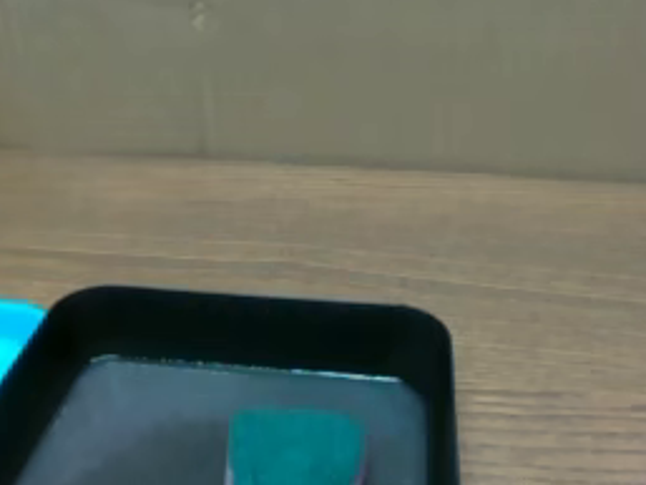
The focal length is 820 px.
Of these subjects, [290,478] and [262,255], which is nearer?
[290,478]

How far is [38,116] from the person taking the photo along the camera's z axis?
0.65 meters

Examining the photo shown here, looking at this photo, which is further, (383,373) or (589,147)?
(589,147)

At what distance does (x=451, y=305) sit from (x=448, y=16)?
216 mm

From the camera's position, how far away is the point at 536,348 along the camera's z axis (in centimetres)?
43.0

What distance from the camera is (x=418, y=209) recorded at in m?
0.56

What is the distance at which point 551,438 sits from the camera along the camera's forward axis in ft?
1.22

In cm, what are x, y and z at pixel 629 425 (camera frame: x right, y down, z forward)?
(13.6, 8.2, 38.0)

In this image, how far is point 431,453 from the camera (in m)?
0.35

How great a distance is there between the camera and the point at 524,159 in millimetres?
615

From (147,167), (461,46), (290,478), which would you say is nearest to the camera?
(290,478)

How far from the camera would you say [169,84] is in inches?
24.42

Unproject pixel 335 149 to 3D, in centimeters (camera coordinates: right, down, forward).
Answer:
(0.9, -7.2, 63.0)

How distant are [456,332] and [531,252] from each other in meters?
0.10

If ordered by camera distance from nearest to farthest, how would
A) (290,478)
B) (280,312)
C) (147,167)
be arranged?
(290,478), (280,312), (147,167)

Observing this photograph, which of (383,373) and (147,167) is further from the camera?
(147,167)

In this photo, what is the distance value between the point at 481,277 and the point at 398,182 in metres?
0.14

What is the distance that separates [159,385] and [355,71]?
298 mm

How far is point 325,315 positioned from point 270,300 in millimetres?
27

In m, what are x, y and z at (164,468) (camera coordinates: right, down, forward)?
(-0.067, 0.095, 0.344)

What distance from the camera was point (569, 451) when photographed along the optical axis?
36.4 centimetres

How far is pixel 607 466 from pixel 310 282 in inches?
7.51

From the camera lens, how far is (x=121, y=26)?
0.60 meters
